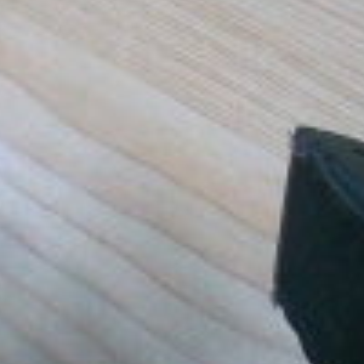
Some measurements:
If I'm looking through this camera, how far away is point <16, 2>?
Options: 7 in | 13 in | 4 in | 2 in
7 in
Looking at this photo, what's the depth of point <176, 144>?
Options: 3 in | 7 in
7 in
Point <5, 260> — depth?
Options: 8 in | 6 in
6 in
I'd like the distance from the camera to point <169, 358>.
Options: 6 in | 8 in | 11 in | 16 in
6 in
